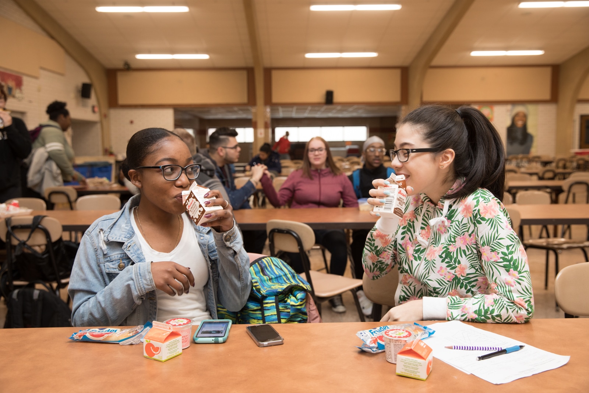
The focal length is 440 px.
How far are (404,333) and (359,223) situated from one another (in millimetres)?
2054

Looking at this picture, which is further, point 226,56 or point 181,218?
point 226,56

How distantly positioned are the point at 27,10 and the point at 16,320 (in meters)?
9.83

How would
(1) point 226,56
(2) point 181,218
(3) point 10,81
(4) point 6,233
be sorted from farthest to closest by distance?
(1) point 226,56 → (3) point 10,81 → (4) point 6,233 → (2) point 181,218

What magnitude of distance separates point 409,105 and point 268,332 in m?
13.0

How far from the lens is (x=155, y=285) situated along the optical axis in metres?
1.28

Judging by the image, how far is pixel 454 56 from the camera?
495 inches

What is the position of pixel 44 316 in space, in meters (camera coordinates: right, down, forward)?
(-1.14, 0.55, 2.00)

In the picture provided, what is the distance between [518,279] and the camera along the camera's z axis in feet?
4.16

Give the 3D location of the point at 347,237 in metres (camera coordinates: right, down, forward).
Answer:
(0.52, 0.40, 4.25)

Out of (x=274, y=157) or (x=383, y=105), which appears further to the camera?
(x=383, y=105)

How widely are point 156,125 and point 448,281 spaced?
42.9 feet

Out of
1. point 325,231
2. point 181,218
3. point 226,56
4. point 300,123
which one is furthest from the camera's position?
point 300,123

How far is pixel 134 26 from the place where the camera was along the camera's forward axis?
1035cm

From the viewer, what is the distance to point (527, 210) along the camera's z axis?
138 inches

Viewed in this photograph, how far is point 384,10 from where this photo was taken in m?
9.53

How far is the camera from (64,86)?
11.1 meters

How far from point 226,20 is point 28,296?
366 inches

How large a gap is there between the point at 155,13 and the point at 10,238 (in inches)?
320

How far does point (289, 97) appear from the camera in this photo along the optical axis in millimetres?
13594

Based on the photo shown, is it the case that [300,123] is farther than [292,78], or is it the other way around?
[300,123]

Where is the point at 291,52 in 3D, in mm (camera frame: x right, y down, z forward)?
(-87, -4007, 12164)

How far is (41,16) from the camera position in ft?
32.4
